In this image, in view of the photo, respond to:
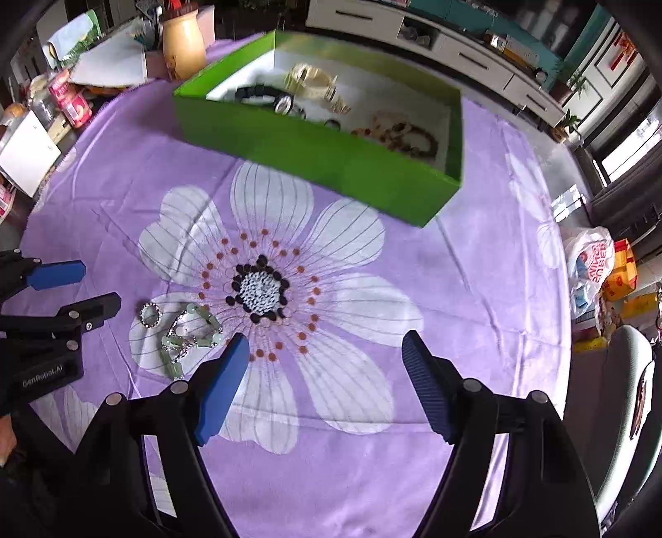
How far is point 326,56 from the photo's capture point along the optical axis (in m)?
0.262

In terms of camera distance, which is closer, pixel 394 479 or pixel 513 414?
pixel 513 414

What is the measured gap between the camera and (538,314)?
0.227m

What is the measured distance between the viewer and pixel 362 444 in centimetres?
16.5

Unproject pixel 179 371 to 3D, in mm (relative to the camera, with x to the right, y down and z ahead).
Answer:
(-112, 78, 159)

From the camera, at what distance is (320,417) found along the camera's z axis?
0.556 ft

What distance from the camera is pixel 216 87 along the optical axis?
0.720ft

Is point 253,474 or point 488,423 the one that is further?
point 253,474

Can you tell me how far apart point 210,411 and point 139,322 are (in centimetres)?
15.8

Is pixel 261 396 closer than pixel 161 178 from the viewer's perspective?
Yes

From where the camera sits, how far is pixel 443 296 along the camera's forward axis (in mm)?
216

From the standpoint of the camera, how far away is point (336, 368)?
18.4 centimetres

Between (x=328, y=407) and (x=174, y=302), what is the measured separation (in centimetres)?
14.8

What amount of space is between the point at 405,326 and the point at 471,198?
0.603ft

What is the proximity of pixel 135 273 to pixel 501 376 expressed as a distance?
363 millimetres

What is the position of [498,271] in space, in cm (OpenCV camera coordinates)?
(18.8, 0.3, 23.6)

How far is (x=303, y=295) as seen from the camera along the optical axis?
0.654 ft
